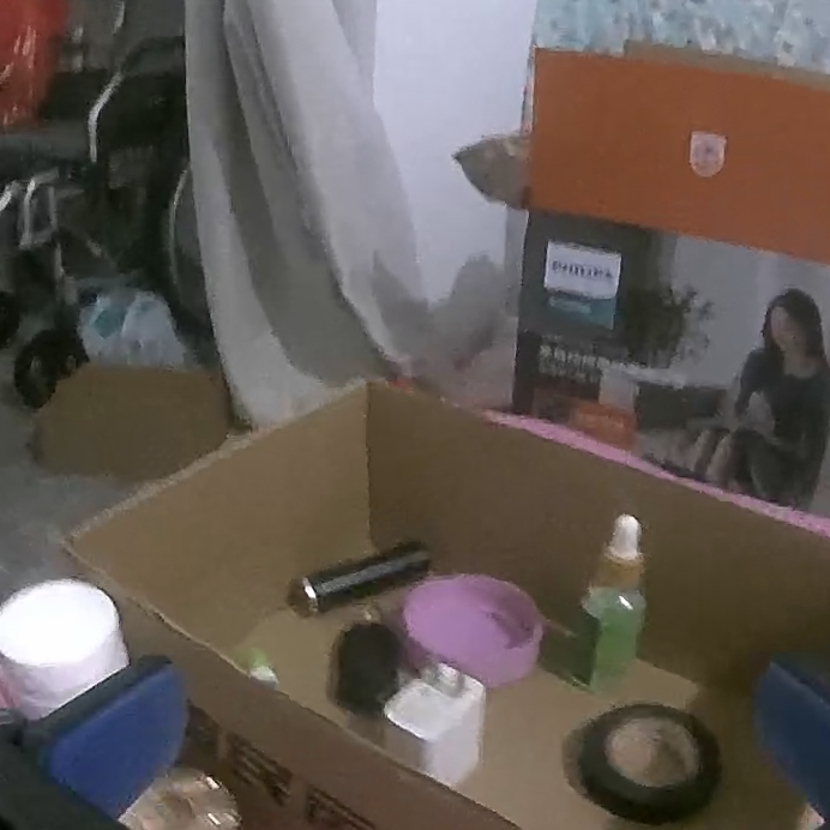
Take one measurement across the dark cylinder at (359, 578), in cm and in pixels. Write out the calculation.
Physical size ≈ 8.3 cm
Endpoints: (288, 601), (429, 556)
Size in pixels = sqrt((429 - 288)^2 + (601 - 556)^2) = 148 px
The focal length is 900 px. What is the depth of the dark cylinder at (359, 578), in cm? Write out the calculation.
Distance = focal length * physical size / size in pixels = 900 * 8.3 / 148 = 50.5 cm
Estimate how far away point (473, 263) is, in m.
1.722
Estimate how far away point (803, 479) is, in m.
1.103
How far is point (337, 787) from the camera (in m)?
0.284
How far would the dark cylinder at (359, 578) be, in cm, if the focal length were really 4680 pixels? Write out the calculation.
Distance = focal length * physical size / size in pixels = 4680 * 8.3 / 148 = 262.5 cm
